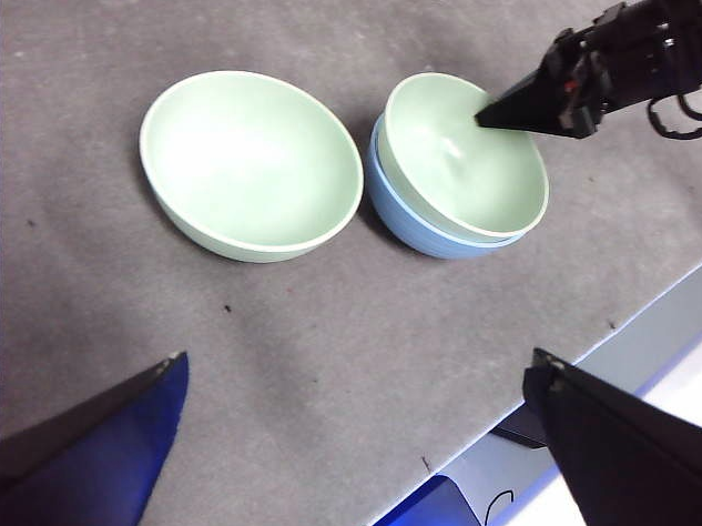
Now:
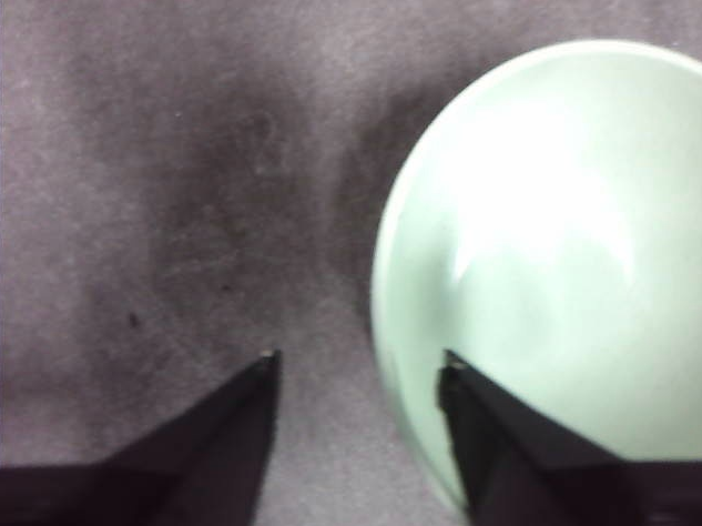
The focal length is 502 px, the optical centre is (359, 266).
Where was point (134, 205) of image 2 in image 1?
[22, 174]
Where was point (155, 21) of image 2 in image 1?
[24, 94]
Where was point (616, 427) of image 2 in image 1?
[294, 238]
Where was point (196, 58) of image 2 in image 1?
[48, 108]
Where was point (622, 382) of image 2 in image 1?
[296, 222]
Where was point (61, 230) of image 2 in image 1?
out of view
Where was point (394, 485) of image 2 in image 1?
[189, 288]
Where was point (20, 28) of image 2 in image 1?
out of view
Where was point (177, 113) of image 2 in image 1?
[41, 132]
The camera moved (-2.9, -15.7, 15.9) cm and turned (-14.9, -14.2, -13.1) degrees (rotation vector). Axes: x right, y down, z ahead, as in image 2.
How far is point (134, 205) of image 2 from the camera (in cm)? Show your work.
In image 1: (22, 174)
Lens distortion: small
Corrected for the turn = (22, 174) rotated by (14.9, 14.2, 13.1) degrees = (198, -11)
Disparity in y = -11 - 205 = -216 px
Pixels from centre = -11 - 266 = -277 px
Depth = (focal length · move down - pixels from centre · move ahead) / disparity = (502 · (-15.7) - (-277) · 15.9) / (-216) = (-7881.4 - (-4404.3)) / (-216) = -3477.1 / (-216) = 16.1 cm
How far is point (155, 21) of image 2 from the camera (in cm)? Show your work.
In image 1: (24, 94)
Lens distortion: small
Corrected for the turn = (24, 94) rotated by (14.9, 14.2, 13.1) degrees = (208, -100)
Disparity in y = -100 - 21 = -121 px
Pixels from centre = -100 - 266 = -366 px
Depth = (focal length · move down - pixels from centre · move ahead) / disparity = (502 · (-15.7) - (-366) · 15.9) / (-121) = (-7881.4 - (-5819.4)) / (-121) = -2062 / (-121) = 17.0 cm
